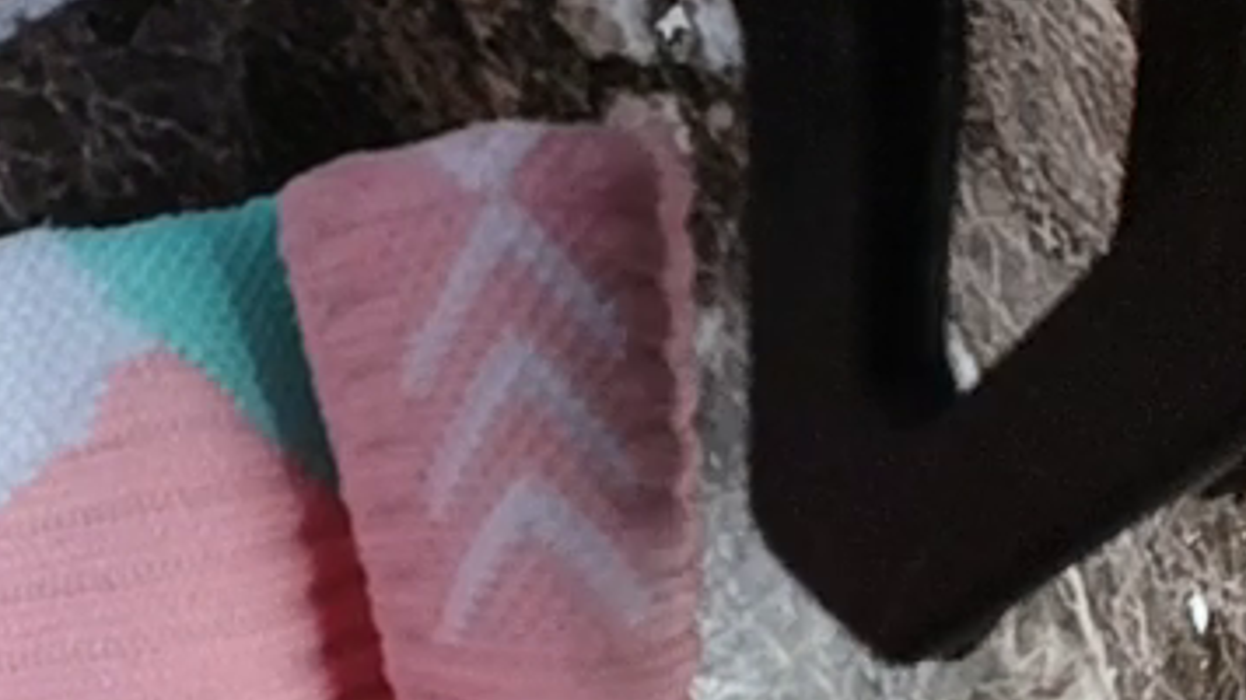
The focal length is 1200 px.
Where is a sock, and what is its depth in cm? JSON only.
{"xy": [488, 278], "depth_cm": 7.6}
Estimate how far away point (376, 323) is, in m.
0.079
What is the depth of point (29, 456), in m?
0.082
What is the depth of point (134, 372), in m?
0.087
